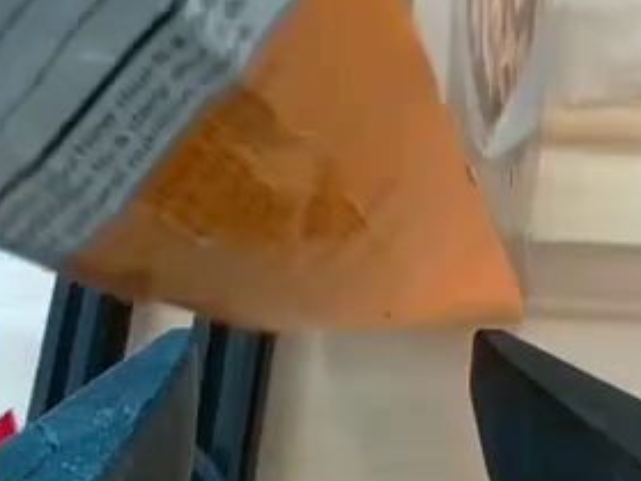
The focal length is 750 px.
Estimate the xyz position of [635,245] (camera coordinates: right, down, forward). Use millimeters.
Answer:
(88, 1, 216)

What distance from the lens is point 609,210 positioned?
22.0 centimetres

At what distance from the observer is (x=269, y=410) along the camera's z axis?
0.767 feet

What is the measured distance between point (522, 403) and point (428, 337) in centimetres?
13.8

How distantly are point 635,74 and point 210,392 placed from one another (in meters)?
0.159

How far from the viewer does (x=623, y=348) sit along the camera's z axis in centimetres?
21.0

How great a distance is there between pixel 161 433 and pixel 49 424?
0.043 feet

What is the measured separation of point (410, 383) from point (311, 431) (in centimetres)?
3.4

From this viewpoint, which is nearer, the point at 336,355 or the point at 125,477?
the point at 125,477

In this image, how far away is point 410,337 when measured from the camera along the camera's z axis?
8.96 inches

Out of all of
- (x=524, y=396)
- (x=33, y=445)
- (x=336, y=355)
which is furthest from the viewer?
(x=336, y=355)

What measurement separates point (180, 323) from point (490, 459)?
161mm

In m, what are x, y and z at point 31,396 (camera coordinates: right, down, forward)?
(-0.103, 0.055, 0.257)

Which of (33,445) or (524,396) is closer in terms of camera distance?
(33,445)

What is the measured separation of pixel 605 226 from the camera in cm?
21.9

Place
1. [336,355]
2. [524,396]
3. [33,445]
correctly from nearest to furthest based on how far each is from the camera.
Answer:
[33,445] < [524,396] < [336,355]

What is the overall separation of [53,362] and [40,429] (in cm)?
17.8

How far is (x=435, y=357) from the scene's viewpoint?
224mm

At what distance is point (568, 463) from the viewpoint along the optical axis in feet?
0.262

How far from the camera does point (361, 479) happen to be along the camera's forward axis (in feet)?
0.726

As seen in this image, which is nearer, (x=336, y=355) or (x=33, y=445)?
(x=33, y=445)

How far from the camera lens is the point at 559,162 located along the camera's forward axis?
8.96 inches

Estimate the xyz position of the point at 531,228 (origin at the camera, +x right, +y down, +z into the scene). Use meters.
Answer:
(0.062, -0.003, 0.225)
